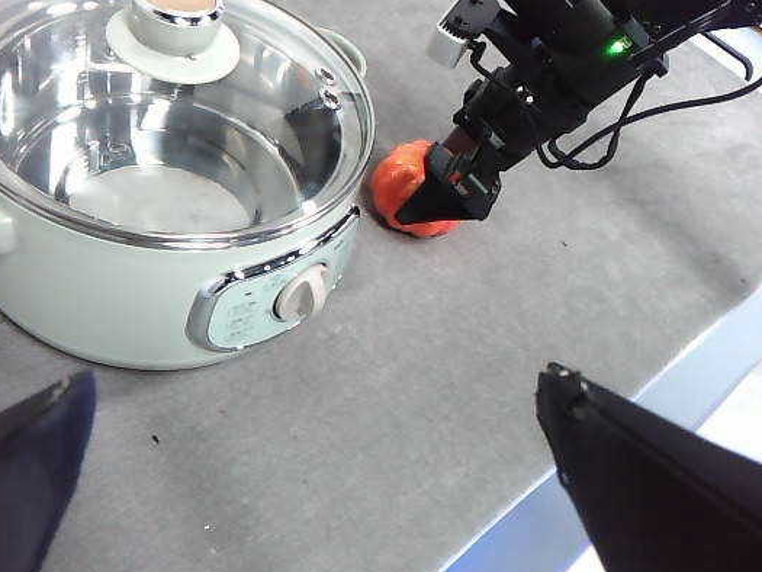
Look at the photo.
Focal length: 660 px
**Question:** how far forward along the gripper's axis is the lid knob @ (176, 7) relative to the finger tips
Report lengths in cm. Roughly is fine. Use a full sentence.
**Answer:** The axial distance from the jaws to the lid knob @ (176, 7) is 24 centimeters.

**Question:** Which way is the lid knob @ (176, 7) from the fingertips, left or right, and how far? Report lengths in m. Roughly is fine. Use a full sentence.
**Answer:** The side-to-side move that centers the gripper on the lid knob @ (176, 7) is 0.07 meters left.

